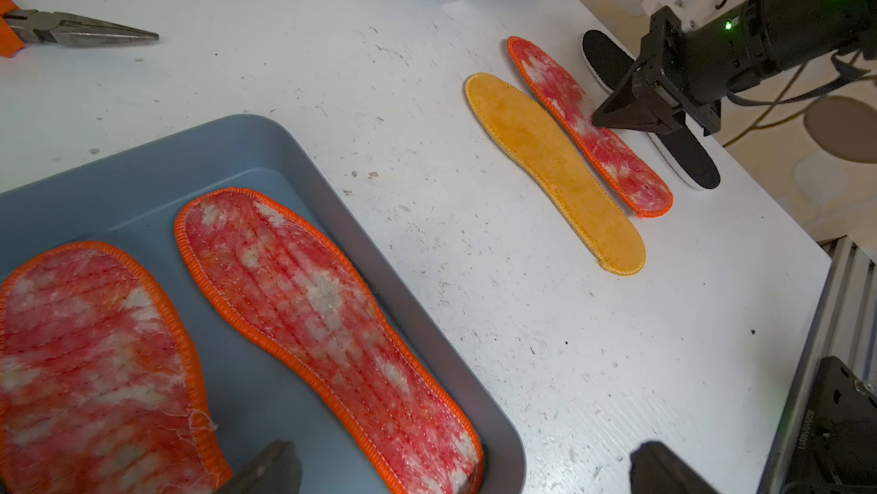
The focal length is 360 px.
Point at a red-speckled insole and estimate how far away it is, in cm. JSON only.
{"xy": [274, 276], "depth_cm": 21.8}
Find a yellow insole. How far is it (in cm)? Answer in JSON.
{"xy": [531, 138], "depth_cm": 34.6}
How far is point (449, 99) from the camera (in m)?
0.344
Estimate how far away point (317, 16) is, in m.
0.333
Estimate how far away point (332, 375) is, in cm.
20.6
